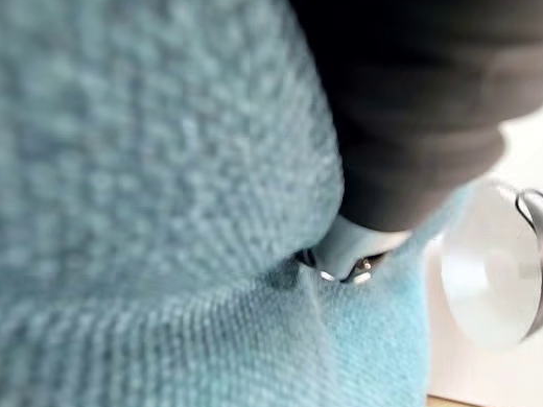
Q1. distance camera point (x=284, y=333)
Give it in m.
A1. 0.082 m or so.

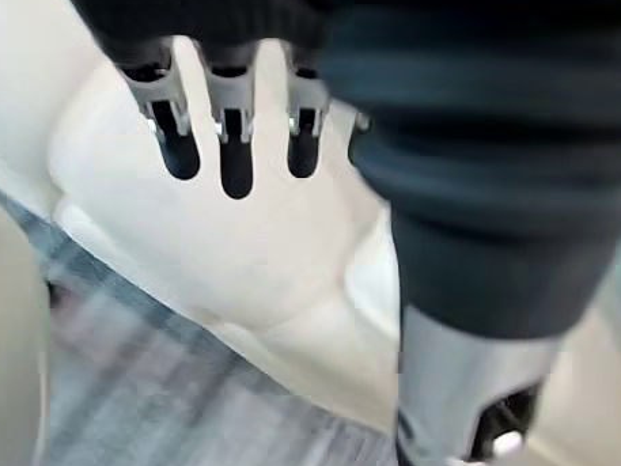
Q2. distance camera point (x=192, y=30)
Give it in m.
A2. 0.069 m or so.

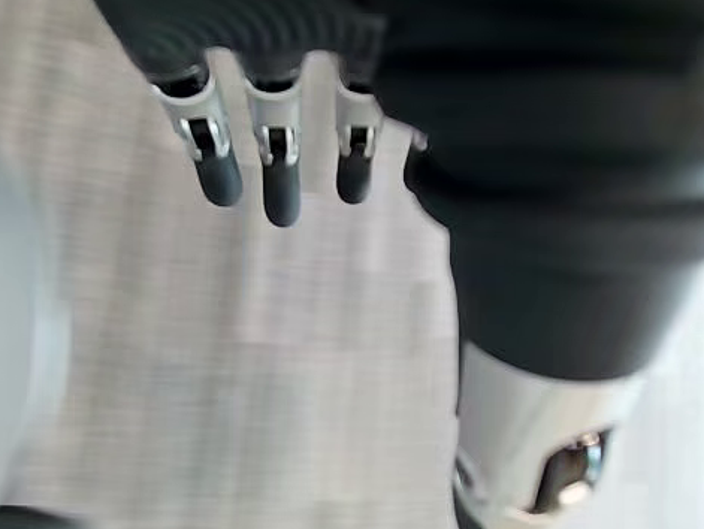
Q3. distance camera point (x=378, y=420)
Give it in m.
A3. 0.723 m or so.

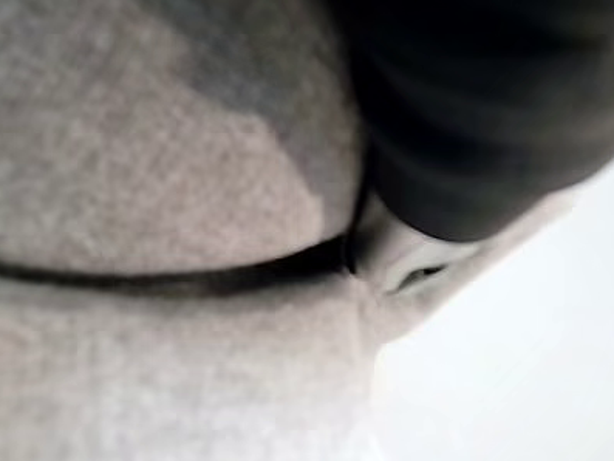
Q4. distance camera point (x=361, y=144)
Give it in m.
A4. 0.071 m or so.

